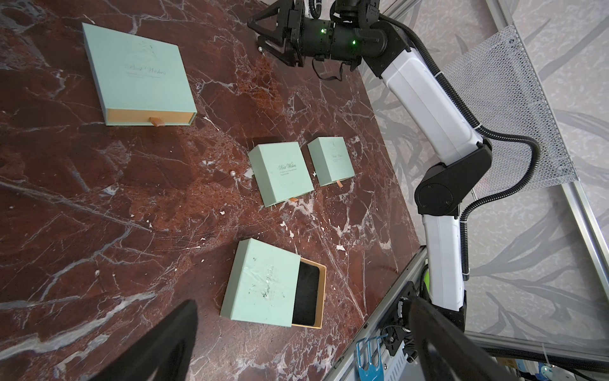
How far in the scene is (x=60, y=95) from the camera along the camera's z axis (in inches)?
8.83

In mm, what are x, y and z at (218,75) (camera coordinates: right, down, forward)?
(-144, -182, 362)

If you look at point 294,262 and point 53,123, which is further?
point 294,262

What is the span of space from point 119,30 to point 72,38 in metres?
0.054

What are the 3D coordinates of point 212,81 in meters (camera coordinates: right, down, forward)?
(-0.149, -0.167, 0.352)

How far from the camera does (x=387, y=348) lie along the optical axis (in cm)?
46.3

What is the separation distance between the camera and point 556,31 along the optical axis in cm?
49.3

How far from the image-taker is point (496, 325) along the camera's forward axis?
671mm

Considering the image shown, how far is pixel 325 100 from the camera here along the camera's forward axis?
22.30 inches

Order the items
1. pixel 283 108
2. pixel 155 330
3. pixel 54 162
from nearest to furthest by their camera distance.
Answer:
pixel 155 330 < pixel 54 162 < pixel 283 108

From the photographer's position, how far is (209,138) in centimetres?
32.3

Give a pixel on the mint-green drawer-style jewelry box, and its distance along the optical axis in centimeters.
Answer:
(263,280), 28.3 centimeters

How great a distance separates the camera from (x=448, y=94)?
0.335 metres

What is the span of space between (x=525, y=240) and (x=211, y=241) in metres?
0.802

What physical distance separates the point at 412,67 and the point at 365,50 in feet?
0.259

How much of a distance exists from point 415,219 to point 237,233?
26.65 inches

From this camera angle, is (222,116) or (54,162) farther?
(222,116)

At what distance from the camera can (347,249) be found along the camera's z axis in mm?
469
